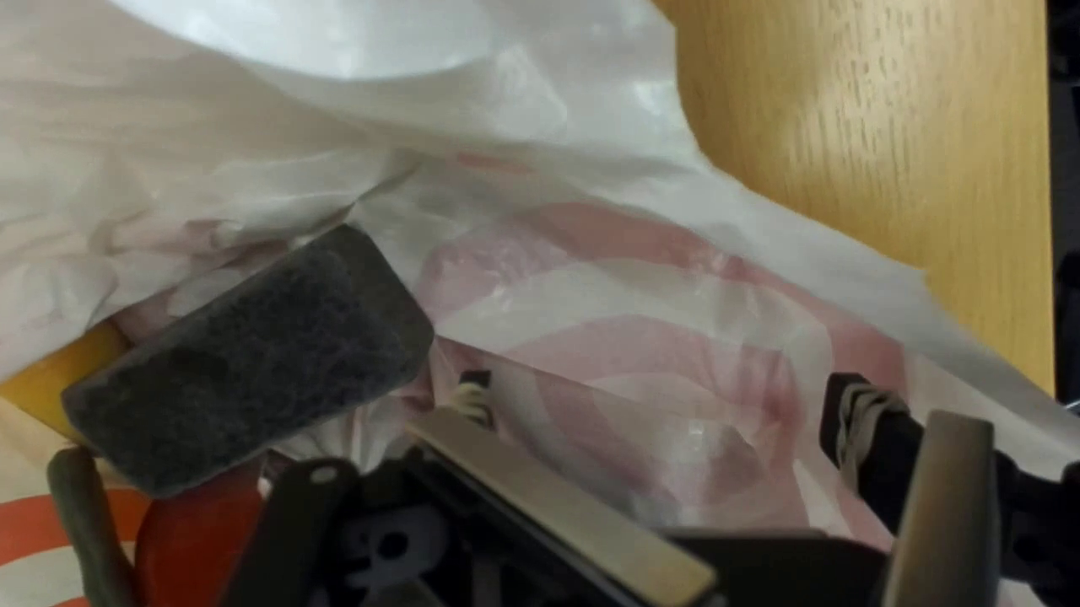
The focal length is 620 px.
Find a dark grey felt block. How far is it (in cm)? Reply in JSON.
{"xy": [253, 362], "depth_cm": 19.1}
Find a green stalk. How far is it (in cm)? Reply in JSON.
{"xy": [89, 526], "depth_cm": 21.0}
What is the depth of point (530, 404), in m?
0.231
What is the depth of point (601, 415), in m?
0.231
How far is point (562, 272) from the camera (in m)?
0.216
